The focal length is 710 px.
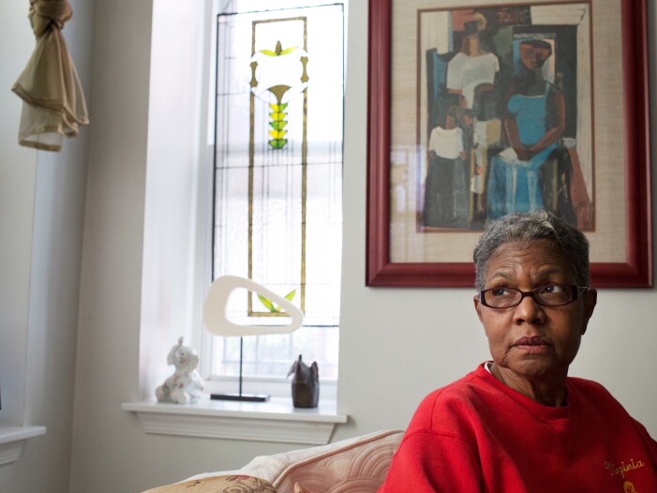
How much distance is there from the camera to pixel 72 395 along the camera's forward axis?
265 cm

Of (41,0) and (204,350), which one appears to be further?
(204,350)

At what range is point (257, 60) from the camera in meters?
3.07

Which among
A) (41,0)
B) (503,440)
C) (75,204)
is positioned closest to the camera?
(503,440)

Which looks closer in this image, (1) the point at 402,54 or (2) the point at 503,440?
(2) the point at 503,440

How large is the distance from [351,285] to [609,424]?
1.06 metres

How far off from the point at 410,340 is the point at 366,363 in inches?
6.4

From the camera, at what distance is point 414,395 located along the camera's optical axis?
7.61 feet

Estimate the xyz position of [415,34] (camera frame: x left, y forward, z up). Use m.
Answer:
(-0.30, 2.44, 0.73)

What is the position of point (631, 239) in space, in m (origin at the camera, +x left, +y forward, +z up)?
(-0.94, 2.20, 0.02)

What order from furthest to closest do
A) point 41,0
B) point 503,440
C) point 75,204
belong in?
point 75,204 > point 41,0 > point 503,440

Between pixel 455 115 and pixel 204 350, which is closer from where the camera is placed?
pixel 455 115

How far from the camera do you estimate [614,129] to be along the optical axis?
2266mm

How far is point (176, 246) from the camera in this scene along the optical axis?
2945mm

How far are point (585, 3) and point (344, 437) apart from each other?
5.37 ft

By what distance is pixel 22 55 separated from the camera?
253 cm

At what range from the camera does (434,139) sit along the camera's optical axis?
7.82ft

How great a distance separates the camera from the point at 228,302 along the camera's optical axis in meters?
2.75

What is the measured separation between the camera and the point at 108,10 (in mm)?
2814

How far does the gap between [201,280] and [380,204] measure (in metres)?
1.03

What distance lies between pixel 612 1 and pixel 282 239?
152 centimetres

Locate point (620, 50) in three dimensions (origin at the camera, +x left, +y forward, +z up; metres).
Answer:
(-0.94, 2.28, 0.63)

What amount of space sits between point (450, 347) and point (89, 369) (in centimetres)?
134
